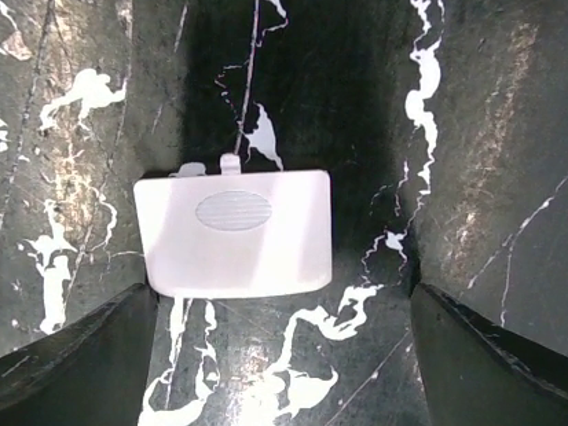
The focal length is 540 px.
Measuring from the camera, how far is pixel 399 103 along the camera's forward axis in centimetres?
12.8

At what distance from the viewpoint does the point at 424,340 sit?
0.444 feet

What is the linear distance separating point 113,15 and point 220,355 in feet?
0.326

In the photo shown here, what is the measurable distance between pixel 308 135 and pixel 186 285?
0.172 ft

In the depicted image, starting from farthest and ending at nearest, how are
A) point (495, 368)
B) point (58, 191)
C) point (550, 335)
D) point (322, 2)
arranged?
point (550, 335), point (58, 191), point (322, 2), point (495, 368)

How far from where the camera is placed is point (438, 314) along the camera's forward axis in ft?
0.402

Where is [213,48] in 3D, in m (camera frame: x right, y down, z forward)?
(-0.016, -0.037, 0.122)

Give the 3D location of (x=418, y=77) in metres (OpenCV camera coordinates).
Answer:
(0.031, -0.031, 0.125)

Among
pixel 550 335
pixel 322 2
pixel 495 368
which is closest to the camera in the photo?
pixel 495 368

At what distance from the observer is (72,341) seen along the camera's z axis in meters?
0.101

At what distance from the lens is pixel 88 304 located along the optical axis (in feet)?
0.509

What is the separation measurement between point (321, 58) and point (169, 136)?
0.041m

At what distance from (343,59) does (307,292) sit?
65 mm

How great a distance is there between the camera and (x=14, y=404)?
0.238ft

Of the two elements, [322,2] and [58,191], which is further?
[58,191]

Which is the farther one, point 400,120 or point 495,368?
point 400,120

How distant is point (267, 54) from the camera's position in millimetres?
123

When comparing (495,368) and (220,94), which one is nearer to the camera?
(495,368)

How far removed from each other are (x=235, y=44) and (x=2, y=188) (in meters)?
0.071

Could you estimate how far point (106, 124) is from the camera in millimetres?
131

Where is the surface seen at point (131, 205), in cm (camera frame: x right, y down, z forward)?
(-4.0, -0.2, 14.1)

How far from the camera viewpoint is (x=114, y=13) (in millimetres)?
119

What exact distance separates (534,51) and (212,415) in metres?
0.142
